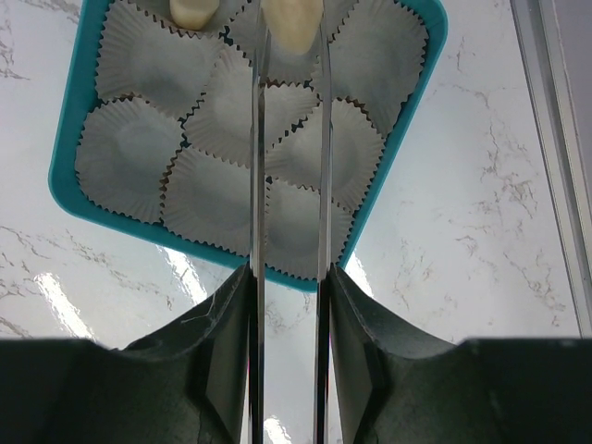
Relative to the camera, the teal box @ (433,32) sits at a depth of 209 mm.
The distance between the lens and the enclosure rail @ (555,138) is 271 mm.
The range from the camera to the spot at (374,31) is 224 mm.
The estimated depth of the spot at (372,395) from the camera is 62 mm.
